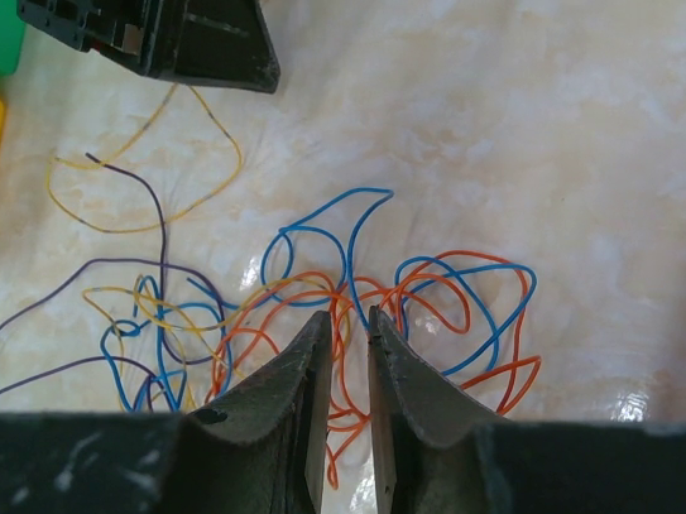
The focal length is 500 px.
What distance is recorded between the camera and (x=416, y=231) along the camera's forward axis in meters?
0.23

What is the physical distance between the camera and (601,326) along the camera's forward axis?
8.03 inches

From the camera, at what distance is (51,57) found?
1.074 ft

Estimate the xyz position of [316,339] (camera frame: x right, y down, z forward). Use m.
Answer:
(-0.006, 0.019, 0.115)

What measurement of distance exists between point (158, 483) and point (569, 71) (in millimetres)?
248

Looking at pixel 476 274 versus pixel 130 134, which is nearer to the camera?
pixel 476 274

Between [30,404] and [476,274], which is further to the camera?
[30,404]

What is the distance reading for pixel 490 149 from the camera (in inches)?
9.07

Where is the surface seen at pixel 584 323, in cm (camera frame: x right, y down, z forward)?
(10.3, 2.9, 20.6)

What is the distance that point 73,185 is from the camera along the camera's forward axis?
0.996 ft

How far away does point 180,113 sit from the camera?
288mm

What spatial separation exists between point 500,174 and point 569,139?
3.4cm

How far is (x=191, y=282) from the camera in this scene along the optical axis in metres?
0.27

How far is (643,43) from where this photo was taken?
21.7cm

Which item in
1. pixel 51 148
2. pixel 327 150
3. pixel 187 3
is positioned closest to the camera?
pixel 187 3

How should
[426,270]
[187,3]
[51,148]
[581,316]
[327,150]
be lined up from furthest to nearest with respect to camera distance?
[51,148] → [327,150] → [426,270] → [581,316] → [187,3]

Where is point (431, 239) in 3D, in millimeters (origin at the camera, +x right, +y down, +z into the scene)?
(42, -8, 232)

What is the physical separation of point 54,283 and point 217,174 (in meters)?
0.12

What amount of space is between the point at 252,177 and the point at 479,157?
0.12 m

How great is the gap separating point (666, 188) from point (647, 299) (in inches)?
1.92

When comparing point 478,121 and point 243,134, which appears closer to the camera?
point 478,121

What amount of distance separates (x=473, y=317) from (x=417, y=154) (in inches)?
3.26

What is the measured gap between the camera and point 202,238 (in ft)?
0.89
